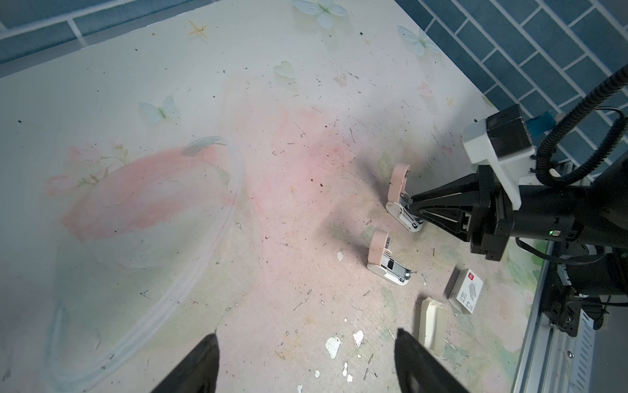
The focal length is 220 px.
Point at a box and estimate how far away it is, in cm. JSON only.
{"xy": [467, 287], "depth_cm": 32.7}
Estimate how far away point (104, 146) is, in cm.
24.9
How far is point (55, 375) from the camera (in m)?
0.186
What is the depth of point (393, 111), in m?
0.414
